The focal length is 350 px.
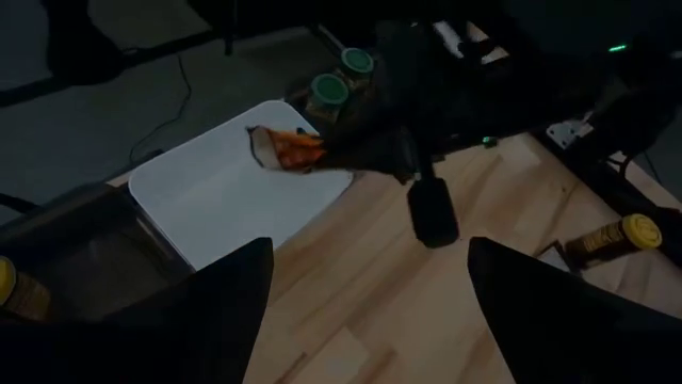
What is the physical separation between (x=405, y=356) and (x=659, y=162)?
300.3 cm

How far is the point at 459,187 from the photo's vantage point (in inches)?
21.49

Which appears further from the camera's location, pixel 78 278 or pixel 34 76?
pixel 34 76

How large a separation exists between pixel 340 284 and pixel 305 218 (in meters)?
0.090

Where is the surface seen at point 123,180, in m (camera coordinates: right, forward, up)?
(-0.241, 0.374, 0.016)

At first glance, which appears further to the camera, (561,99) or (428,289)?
(428,289)

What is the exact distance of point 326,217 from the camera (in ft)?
1.465

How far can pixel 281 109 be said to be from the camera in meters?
0.408

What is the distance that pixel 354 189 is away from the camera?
0.482 metres

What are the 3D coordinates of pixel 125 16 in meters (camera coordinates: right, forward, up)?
(-1.051, 1.644, 0.863)

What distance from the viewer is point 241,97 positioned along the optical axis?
5.351 feet

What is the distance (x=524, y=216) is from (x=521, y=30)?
18.07 inches

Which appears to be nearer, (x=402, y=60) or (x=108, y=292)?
(x=402, y=60)

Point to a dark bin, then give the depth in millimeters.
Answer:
(79, 256), 332 millimeters

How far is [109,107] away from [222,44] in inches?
25.21

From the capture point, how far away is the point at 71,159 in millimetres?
1252

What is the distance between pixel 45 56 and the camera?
1409mm

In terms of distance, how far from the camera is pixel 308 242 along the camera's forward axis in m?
0.422
